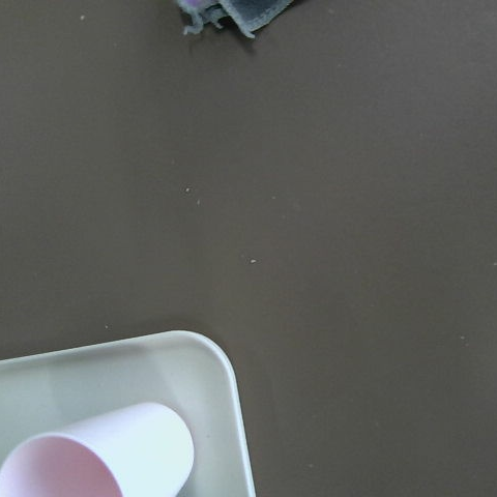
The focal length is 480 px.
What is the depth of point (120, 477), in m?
0.229
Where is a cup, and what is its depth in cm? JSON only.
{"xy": [133, 450], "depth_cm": 24.8}
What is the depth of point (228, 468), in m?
0.285
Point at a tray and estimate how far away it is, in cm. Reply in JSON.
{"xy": [22, 398], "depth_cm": 32.0}
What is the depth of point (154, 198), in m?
0.299
